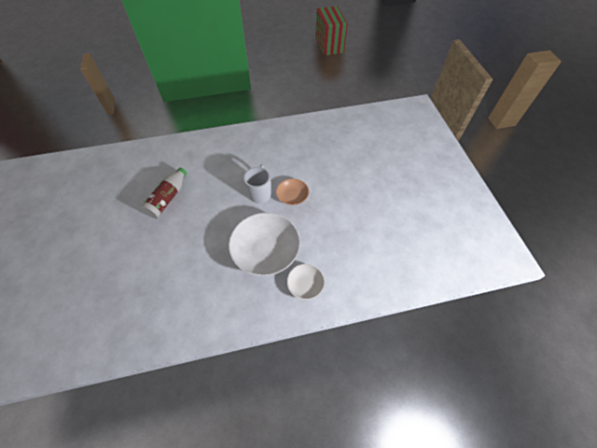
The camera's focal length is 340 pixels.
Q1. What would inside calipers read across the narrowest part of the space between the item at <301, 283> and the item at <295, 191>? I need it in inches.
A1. about 8in

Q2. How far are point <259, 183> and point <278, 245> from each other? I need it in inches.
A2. about 9in

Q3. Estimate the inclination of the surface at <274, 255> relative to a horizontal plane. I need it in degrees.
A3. about 1°

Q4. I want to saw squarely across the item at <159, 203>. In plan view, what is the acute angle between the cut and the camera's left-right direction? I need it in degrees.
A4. about 24°

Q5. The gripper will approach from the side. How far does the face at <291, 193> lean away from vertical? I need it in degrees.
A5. about 90°

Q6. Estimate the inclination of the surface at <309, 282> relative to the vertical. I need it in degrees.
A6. about 89°

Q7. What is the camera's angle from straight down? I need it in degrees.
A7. about 31°

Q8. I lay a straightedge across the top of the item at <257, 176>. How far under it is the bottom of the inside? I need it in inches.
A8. about 3in

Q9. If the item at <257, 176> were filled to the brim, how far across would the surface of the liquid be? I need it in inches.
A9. about 3in

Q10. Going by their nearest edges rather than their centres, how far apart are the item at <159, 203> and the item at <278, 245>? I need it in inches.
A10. about 9in

